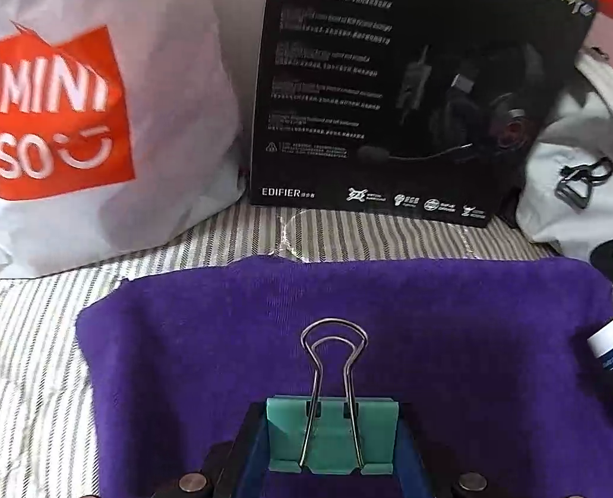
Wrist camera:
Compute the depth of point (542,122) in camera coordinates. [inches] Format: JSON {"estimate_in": 9}
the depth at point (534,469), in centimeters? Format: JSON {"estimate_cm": 15}
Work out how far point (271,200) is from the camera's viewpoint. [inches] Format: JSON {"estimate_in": 11}
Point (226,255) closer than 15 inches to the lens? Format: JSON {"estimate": true}
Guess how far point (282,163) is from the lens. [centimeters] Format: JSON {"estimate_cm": 25}
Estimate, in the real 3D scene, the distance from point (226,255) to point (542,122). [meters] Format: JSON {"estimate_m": 0.25}
